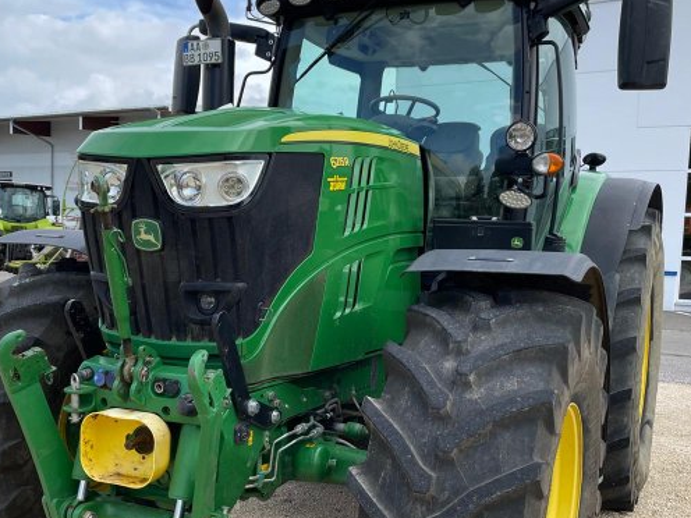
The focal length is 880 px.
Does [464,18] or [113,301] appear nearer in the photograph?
[113,301]

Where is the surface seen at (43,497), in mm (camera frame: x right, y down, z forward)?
(-999, 790, 2814)

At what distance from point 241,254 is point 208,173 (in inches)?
10.7

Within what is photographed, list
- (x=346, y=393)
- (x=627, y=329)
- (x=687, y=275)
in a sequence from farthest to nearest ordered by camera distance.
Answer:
(x=687, y=275), (x=627, y=329), (x=346, y=393)

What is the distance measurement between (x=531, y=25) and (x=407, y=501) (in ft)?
7.26

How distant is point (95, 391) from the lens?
2.82 meters

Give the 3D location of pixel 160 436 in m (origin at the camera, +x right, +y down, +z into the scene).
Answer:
(-0.57, 0.54, 2.64)

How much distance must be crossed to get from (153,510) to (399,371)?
0.92 meters

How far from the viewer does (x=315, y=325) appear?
296 centimetres

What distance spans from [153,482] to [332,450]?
0.62m

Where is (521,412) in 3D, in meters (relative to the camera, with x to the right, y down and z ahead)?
(0.49, 0.43, 2.43)

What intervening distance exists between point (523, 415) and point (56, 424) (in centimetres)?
158

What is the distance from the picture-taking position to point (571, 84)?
4.31 metres

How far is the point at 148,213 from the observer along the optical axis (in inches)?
111

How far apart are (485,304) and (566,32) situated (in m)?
1.91

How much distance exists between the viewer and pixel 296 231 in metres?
2.86

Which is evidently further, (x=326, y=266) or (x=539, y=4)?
(x=539, y=4)

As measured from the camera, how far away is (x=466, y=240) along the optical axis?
3469mm

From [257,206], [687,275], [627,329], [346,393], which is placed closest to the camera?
[257,206]

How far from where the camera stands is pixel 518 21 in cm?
375

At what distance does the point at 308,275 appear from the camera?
9.53ft

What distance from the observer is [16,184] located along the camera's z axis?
65.0 feet
